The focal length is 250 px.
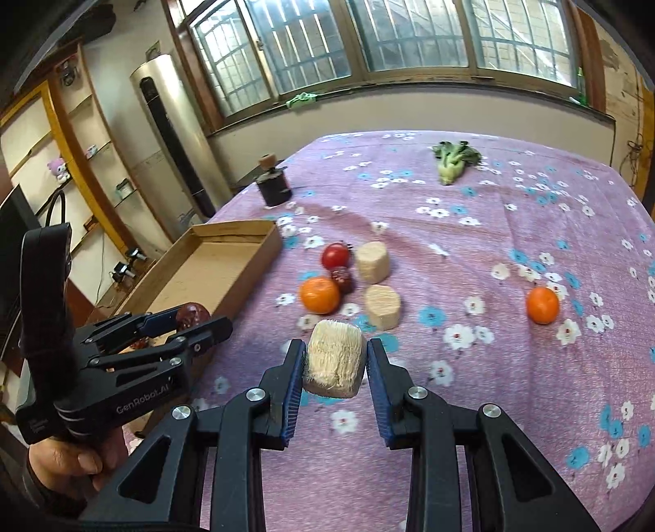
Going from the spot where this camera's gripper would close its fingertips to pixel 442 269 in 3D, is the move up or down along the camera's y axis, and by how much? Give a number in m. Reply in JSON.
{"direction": "up", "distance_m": 0.048}

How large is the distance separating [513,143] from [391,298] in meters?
0.563

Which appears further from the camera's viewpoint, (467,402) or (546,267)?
(546,267)

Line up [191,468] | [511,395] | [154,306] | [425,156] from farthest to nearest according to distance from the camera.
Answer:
[425,156], [154,306], [511,395], [191,468]

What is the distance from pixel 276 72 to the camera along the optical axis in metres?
1.288

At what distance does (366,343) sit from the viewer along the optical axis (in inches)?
4.60

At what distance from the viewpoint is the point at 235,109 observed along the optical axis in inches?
66.05

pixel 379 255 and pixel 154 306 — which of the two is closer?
pixel 379 255

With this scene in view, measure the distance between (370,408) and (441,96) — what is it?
131.1cm

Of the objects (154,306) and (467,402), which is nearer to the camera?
(467,402)

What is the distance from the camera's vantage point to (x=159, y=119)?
1220 mm

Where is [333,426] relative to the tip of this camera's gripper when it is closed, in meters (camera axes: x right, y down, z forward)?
(-0.001, 0.071, 0.037)

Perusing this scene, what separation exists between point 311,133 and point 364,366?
63.12 inches

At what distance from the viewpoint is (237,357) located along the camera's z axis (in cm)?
23.1

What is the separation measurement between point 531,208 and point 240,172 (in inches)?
83.40

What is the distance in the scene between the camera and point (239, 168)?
187.6cm

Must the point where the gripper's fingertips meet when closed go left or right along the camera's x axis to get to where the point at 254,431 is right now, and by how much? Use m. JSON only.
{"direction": "left", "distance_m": 0.026}

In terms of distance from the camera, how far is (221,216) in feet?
1.549

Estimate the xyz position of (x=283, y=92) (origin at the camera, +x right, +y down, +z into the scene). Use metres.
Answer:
(-0.357, -1.346, 1.392)

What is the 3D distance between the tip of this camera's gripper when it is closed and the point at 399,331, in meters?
0.097

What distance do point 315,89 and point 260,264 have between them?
1.531 m

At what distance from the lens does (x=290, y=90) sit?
1.388 meters

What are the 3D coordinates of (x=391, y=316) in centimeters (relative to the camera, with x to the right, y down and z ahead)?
(4.7, 2.8, 20.3)

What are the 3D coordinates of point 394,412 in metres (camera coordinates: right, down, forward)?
(0.019, 0.043, 0.073)

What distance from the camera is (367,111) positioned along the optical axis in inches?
44.44

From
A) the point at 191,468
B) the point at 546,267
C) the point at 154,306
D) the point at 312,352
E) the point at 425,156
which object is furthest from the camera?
the point at 425,156

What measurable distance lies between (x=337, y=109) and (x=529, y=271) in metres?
1.397
